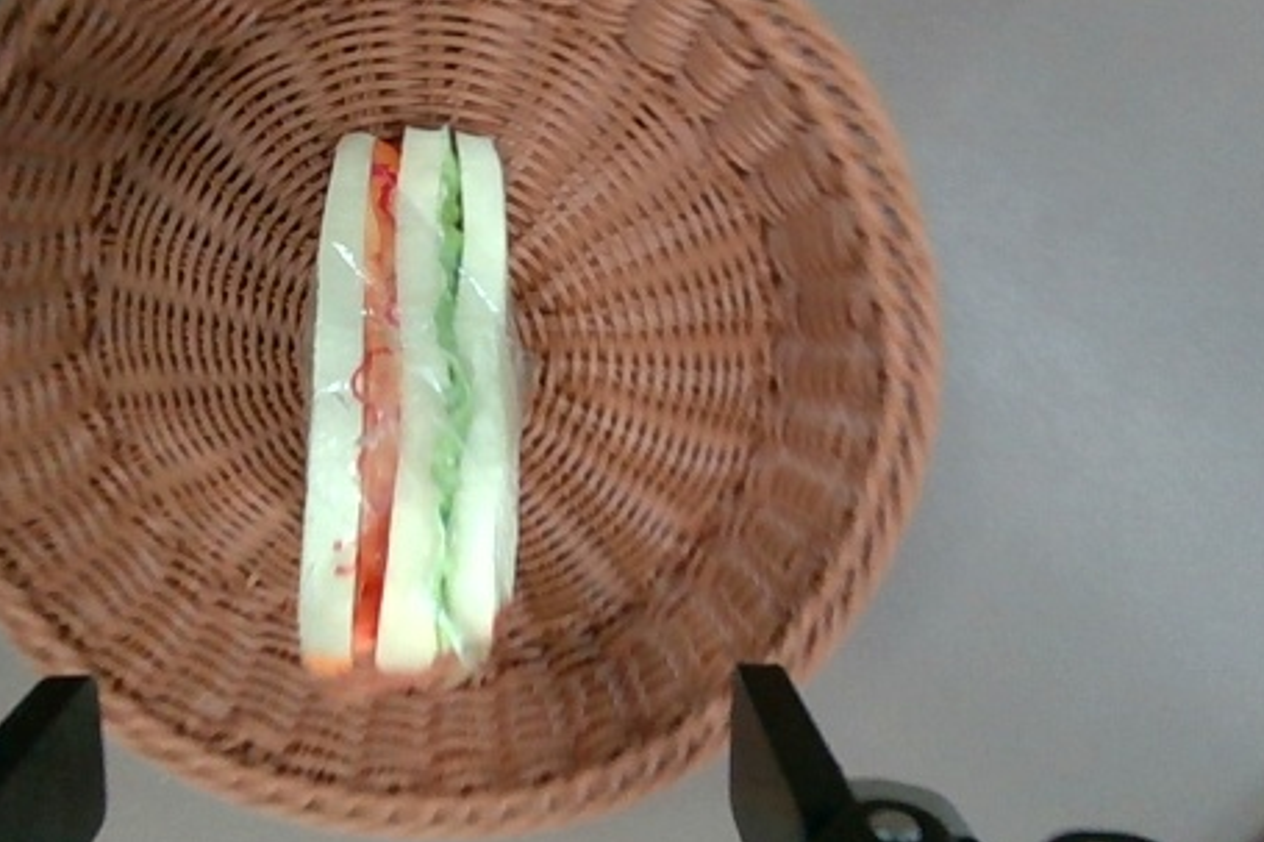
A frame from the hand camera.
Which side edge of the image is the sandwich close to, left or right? Left
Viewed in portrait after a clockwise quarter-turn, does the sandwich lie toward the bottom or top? Top
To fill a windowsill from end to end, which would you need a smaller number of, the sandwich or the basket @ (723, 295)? The basket
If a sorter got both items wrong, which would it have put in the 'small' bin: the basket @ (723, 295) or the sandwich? The basket
